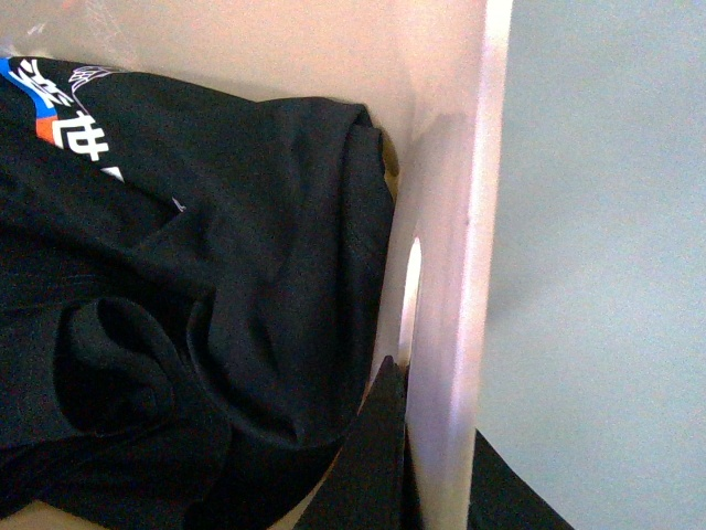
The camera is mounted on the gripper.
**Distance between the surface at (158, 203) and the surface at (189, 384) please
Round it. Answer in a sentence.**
The direct distance between the surface at (158, 203) and the surface at (189, 384) works out to 10 cm.

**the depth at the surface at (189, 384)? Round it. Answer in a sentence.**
The z-distance from the camera to the surface at (189, 384) is 23 cm.

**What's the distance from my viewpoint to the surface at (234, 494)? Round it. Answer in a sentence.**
From the viewpoint of this photo, the surface at (234, 494) is 23 cm away.

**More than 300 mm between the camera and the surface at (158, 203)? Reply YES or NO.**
NO

